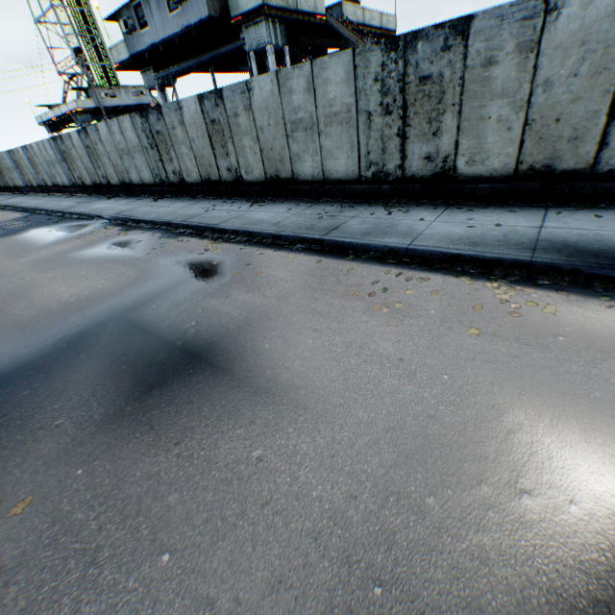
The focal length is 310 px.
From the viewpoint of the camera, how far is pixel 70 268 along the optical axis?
8000 mm

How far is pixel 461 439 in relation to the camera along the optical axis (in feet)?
8.43

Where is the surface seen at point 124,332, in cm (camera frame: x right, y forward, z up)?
(-288, 483, -40)

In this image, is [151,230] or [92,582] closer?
[92,582]

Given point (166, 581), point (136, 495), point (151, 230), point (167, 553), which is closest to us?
point (166, 581)

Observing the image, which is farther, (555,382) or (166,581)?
(555,382)

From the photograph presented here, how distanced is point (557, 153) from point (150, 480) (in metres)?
8.39

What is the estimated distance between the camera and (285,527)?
2.20 meters

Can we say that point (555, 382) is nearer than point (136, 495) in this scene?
No

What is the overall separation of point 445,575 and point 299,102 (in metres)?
10.00

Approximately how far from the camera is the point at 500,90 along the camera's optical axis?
6.04 meters

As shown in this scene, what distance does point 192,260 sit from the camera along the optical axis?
23.6 ft

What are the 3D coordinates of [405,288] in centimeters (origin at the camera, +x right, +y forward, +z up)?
(152, 475, 29)

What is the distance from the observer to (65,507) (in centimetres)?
256

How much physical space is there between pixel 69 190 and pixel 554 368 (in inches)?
1108

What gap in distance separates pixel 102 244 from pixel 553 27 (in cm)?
1181

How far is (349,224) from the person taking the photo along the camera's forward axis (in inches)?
283

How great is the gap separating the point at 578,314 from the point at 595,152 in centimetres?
414

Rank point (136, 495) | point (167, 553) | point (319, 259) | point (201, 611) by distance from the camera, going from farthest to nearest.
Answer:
1. point (319, 259)
2. point (136, 495)
3. point (167, 553)
4. point (201, 611)

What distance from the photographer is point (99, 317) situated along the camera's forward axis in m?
5.40

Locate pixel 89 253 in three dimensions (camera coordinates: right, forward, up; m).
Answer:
(-6.35, 8.98, 1.58)

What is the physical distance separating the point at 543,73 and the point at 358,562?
7.96 metres

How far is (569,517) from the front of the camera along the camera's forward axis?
2.01 meters
